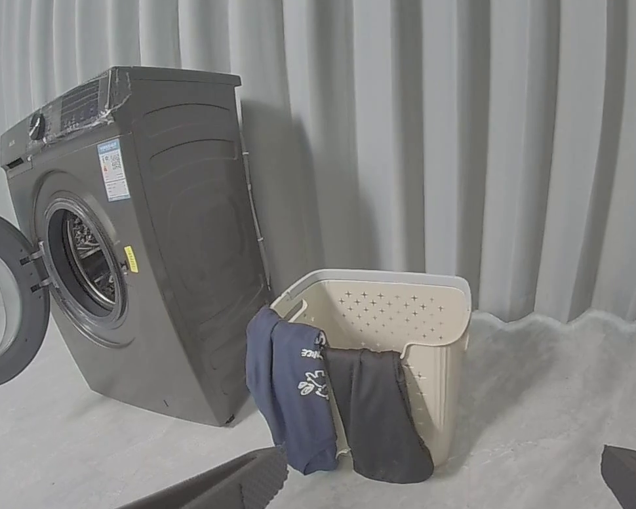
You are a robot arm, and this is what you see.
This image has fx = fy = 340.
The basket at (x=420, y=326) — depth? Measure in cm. About 75.4 centimetres.
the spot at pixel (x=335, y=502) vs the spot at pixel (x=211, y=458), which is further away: The spot at pixel (x=211, y=458).
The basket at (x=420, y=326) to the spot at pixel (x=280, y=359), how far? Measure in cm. About 34.3 centimetres.
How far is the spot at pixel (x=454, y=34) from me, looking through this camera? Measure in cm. About 76.3 centimetres.
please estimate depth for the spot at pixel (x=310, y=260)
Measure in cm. About 122.7 centimetres.
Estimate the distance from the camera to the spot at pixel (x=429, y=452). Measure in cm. About 54.2 centimetres.
